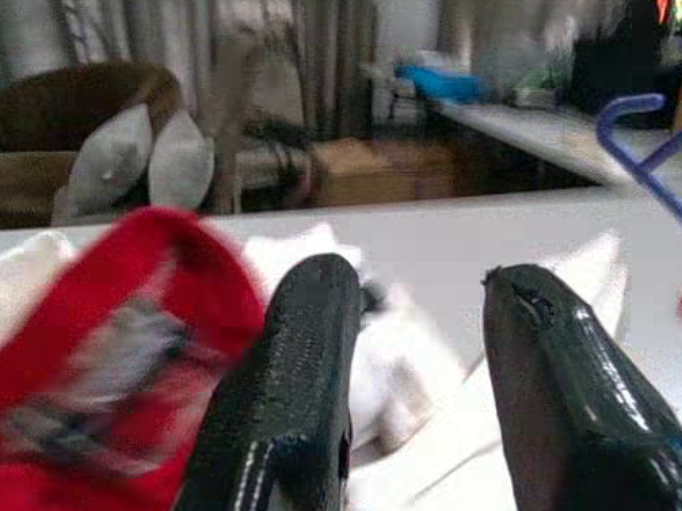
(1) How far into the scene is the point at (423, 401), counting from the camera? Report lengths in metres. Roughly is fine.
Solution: 0.36 m from the camera.
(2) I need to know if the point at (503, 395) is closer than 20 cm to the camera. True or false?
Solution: true
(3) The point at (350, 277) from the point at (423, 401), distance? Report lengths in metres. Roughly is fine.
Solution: I get 0.29 m.
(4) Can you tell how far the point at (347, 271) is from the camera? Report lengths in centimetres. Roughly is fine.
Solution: Its depth is about 9 cm.
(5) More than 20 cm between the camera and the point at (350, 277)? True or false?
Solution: false
